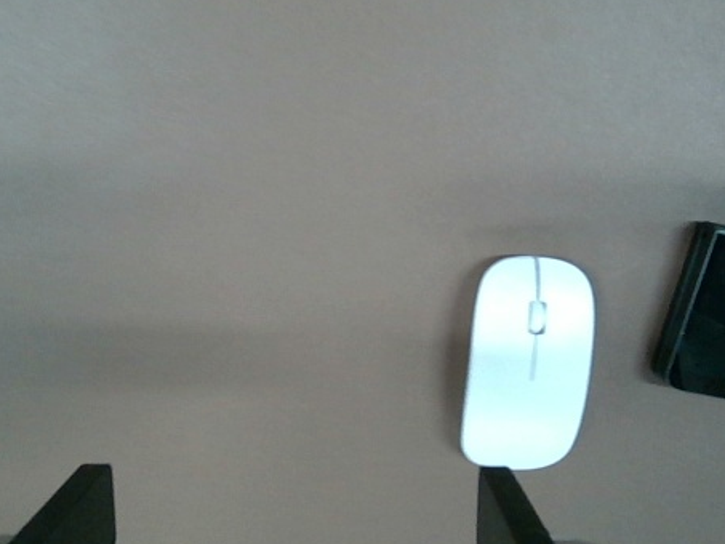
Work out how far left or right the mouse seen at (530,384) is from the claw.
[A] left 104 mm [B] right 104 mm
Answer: [B] right 104 mm
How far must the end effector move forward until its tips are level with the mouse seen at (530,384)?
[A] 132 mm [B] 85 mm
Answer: [A] 132 mm
